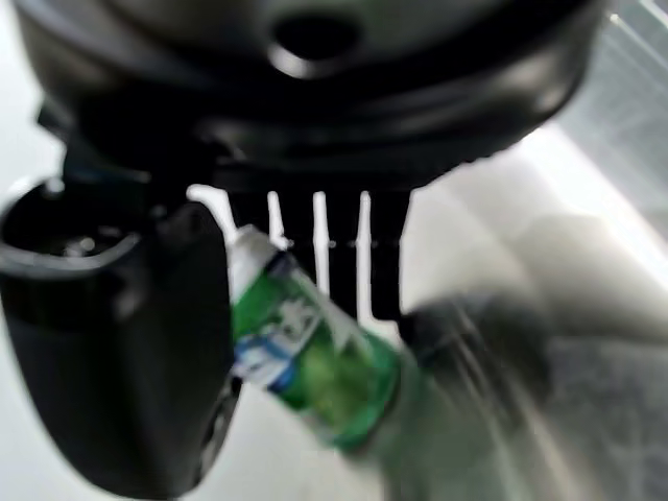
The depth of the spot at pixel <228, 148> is 5.7 cm.
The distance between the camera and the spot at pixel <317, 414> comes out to 12.1 cm.
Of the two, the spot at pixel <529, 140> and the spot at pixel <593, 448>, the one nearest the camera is the spot at pixel <593, 448>.
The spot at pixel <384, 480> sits 13.7 cm from the camera.
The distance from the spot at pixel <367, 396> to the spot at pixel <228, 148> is 9.8 cm.
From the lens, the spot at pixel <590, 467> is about 12.1 cm away.
